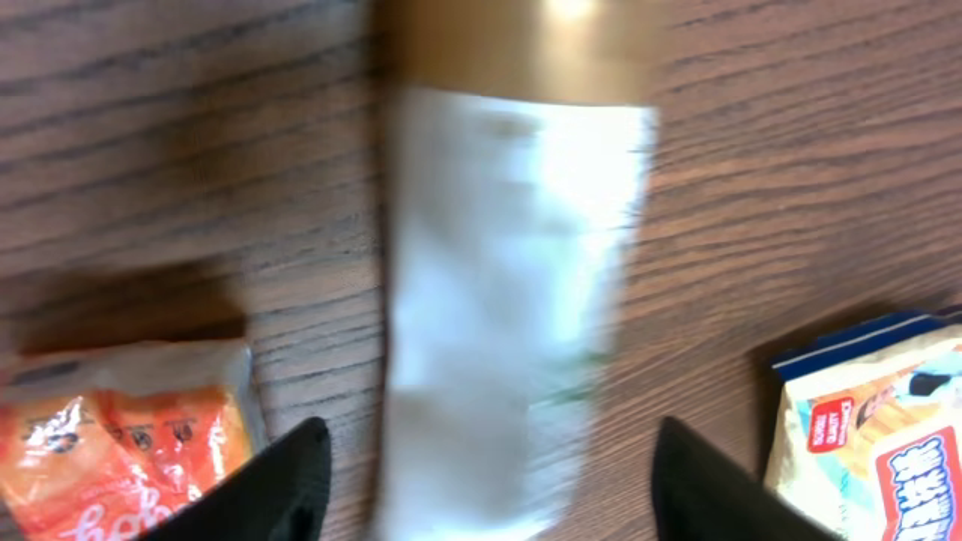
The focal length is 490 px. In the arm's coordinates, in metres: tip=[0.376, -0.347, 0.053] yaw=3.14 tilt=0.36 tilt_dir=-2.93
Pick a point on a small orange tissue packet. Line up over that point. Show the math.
Small orange tissue packet: pixel (131, 426)
Where the gripper would land: (411, 314)
Offset right in the picture ~ -0.066 m
Offset up in the picture ~ -0.002 m
Picture right, in the arm's axes = (cos(yaw), sin(yaw)) = (cos(3.14), sin(3.14)) = (-1.000, 0.002)
Picture up, in the arm's axes = (-sin(yaw), cos(yaw)) = (-0.002, -1.000)
Move = offset right * picture right + offset up * picture up = -0.066 * (-1.000, 0.002) + (-0.002) * (-0.002, -1.000) = (0.066, 0.002) m
New position = tip + move = (0.376, -0.347) + (0.066, 0.002) = (0.442, -0.345) m
Length of the move = sqrt(0.066**2 + 0.002**2) = 0.066 m
Already lined up (within 0.02 m)? 0.066 >= 0.02, so no
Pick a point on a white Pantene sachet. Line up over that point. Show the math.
White Pantene sachet: pixel (522, 136)
Where the gripper would land: (411, 314)
Offset right in the picture ~ 0.034 m
Offset up in the picture ~ 0.051 m
Picture right, in the arm's axes = (cos(yaw), sin(yaw)) = (cos(3.14), sin(3.14)) = (-1.000, 0.002)
Picture up, in the arm's axes = (-sin(yaw), cos(yaw)) = (-0.002, -1.000)
Move = offset right * picture right + offset up * picture up = 0.034 * (-1.000, 0.002) + 0.051 * (-0.002, -1.000) = (-0.034, -0.051) m
New position = tip + move = (0.376, -0.347) + (-0.034, -0.051) = (0.342, -0.398) m
Length of the move = sqrt((-0.034)**2 + (-0.051)**2) = 0.061 m
Already lined up (within 0.02 m)? 0.061 >= 0.02, so no
